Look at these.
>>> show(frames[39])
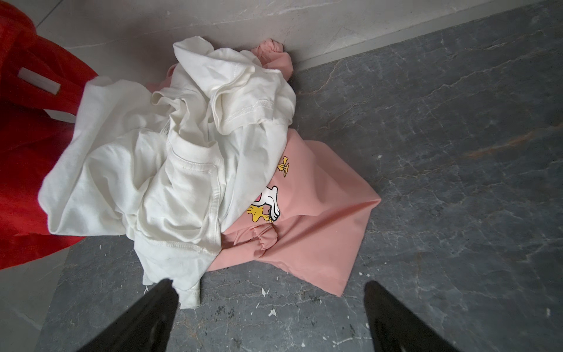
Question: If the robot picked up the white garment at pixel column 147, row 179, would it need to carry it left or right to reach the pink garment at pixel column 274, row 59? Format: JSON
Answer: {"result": "right"}

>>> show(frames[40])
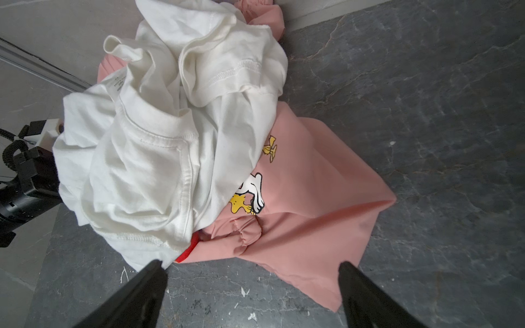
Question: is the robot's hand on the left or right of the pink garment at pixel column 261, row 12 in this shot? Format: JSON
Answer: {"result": "left"}

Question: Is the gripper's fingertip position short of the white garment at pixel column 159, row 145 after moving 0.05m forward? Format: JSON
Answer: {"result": true}

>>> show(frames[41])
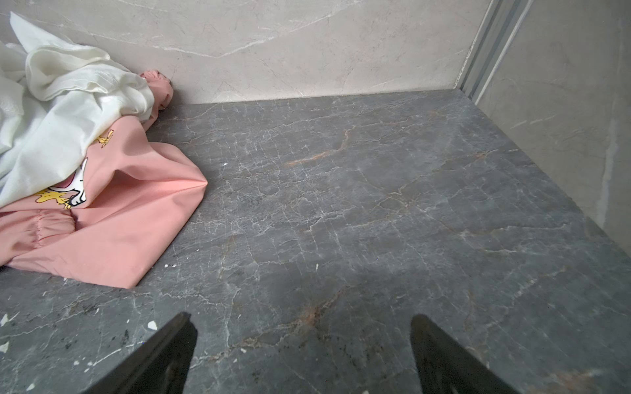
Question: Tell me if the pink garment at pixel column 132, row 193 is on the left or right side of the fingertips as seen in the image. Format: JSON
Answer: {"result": "left"}

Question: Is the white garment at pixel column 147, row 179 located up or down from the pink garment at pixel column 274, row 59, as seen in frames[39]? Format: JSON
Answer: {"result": "down"}

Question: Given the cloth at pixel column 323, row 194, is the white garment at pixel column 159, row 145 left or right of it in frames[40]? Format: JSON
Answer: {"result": "left"}

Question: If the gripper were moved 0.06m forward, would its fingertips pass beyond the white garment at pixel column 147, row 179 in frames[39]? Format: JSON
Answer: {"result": false}

